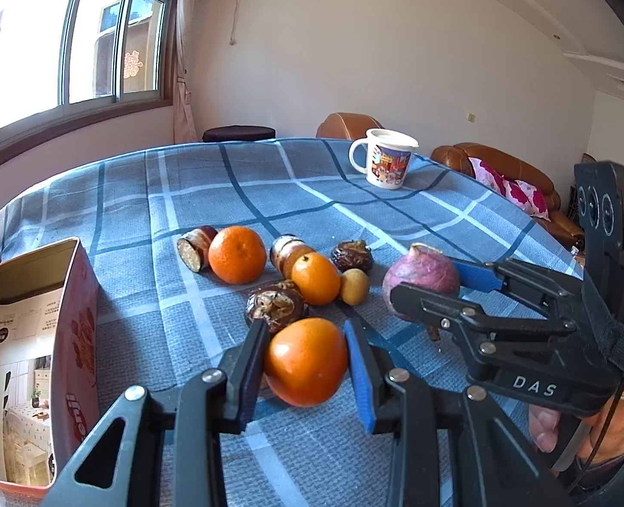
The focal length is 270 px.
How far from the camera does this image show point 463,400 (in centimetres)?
6.2

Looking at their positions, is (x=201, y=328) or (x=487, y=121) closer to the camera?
(x=201, y=328)

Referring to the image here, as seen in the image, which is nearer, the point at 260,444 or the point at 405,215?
the point at 260,444

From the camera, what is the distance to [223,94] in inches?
81.37

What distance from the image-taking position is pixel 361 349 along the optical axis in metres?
0.092

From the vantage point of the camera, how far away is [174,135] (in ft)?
6.468

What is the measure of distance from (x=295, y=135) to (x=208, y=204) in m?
2.298

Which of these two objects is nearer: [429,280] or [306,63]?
[429,280]

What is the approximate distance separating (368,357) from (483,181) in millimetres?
2461

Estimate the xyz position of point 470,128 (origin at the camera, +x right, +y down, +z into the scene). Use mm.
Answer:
(1761, -1389, 2282)

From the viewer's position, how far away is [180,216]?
0.284 metres

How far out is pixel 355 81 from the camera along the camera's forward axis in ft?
6.772

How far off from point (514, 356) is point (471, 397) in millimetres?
33

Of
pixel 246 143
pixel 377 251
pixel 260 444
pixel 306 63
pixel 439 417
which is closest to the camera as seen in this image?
pixel 439 417

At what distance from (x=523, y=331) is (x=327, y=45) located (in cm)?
262.6

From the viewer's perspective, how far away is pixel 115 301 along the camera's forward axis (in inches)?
6.70

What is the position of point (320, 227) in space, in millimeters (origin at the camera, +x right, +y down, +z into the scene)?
(10, -30, 310)

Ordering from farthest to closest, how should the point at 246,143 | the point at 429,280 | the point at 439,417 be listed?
the point at 246,143 > the point at 429,280 > the point at 439,417

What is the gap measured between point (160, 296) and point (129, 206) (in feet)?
0.600

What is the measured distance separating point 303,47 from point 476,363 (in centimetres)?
262.4

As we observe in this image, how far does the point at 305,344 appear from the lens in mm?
95

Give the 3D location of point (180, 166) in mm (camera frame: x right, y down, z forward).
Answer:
(-201, -135, 353)

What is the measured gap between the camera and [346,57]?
1.926 metres
